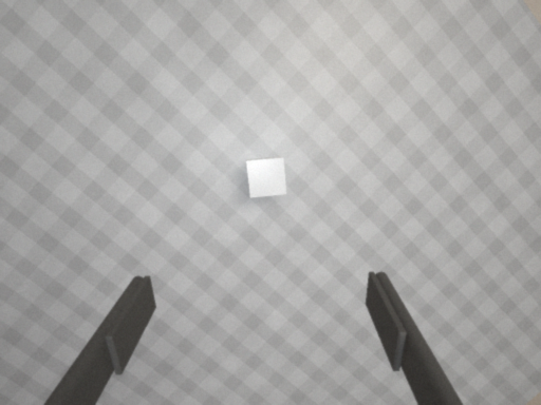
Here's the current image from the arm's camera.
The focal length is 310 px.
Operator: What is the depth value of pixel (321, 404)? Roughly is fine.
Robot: Estimated at 39cm.
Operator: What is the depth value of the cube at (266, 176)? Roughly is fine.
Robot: Estimated at 29cm.
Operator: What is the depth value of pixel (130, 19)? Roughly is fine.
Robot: Estimated at 29cm.
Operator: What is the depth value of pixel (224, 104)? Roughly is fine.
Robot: Estimated at 31cm.
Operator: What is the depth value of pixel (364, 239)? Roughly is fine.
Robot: Estimated at 35cm.
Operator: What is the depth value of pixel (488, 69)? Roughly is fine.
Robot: Estimated at 33cm.
